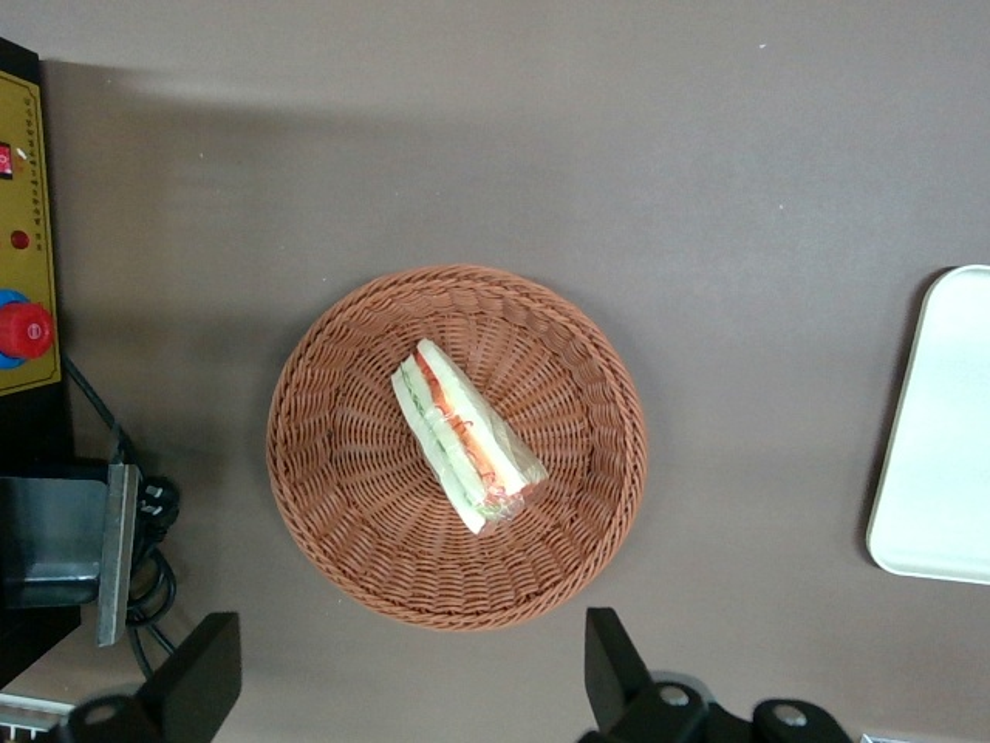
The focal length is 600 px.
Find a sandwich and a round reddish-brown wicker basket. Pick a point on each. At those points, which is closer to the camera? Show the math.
Sandwich: at (464, 438), depth: about 40.6 cm
Round reddish-brown wicker basket: at (310, 465), depth: about 48.7 cm
Comparison: 40.6 < 48.7
Closer: sandwich
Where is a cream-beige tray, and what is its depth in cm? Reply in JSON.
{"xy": [944, 434], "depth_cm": 49.6}
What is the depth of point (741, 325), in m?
0.489
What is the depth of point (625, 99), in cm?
46.0
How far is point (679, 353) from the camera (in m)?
0.495
